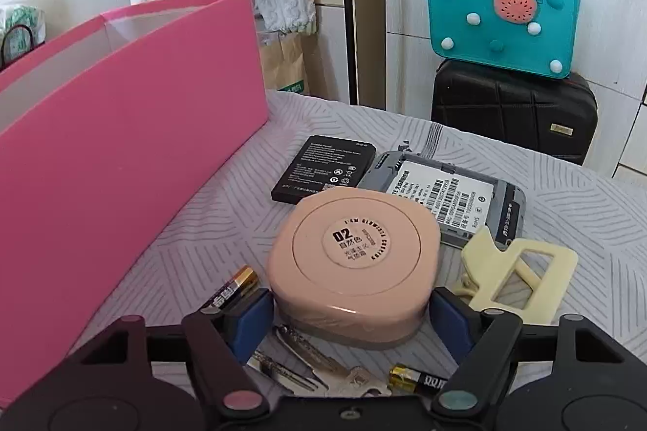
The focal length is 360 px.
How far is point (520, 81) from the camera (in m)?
0.648
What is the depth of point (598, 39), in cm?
63.7
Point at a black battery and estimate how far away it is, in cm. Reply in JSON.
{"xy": [323, 168], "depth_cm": 23.3}
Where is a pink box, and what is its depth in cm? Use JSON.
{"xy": [114, 166], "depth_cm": 16.4}
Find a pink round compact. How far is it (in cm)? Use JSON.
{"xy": [354, 253], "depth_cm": 15.3}
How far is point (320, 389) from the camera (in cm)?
13.7
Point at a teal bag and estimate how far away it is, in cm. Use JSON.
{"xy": [504, 20], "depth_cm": 58.9}
